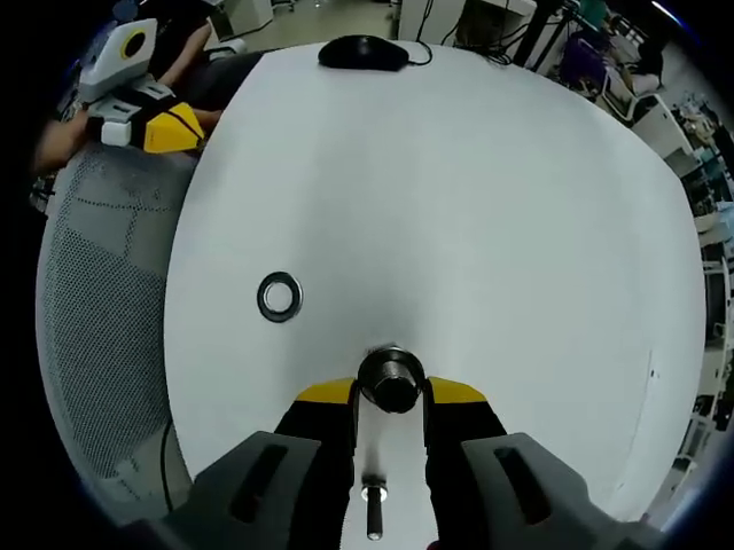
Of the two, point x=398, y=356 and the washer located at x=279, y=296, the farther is the washer located at x=279, y=296.
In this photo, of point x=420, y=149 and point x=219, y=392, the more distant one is point x=420, y=149.
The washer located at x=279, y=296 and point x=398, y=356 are 9.7 centimeters apart.
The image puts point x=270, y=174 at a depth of 18.5 centimeters.
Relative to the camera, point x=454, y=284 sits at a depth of 17.2 centimeters.
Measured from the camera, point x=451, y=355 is 16.2 centimeters away.
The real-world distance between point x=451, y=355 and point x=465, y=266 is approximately 6.7 centimeters.
